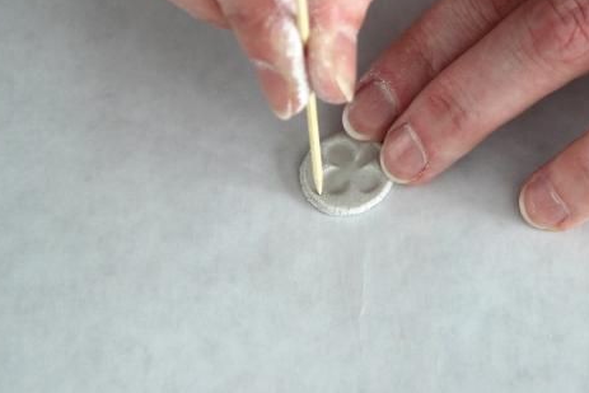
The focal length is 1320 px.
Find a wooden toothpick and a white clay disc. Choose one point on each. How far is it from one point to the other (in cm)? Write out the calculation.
Wooden toothpick: pixel (305, 38), depth ~ 27.3 cm
White clay disc: pixel (346, 177), depth ~ 32.1 cm
Gap across the image ~ 3.3 cm
Depth gap = 32.1 - 27.3 = 4.8 cm
Total distance = sqrt(gap across the image**2 + depth gap**2) = sqrt(3.3**2 + 4.8**2) = 5.8 cm
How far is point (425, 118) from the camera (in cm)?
31.1
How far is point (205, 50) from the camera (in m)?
0.338
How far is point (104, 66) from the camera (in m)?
0.336
